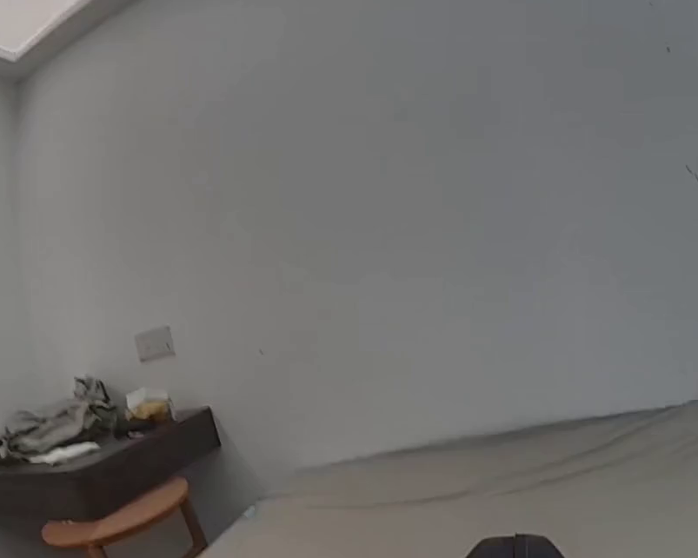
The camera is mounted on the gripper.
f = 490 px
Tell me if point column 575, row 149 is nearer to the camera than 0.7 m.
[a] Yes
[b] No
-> b
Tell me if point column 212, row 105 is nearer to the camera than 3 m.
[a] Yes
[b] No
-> a
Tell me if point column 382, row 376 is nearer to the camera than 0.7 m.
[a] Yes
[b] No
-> b
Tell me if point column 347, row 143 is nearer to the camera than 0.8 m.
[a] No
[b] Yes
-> a
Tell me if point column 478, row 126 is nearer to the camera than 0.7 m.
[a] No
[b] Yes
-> a
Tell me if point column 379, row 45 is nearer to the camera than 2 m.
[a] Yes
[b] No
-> a
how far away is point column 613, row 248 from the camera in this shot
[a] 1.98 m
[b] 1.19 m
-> b
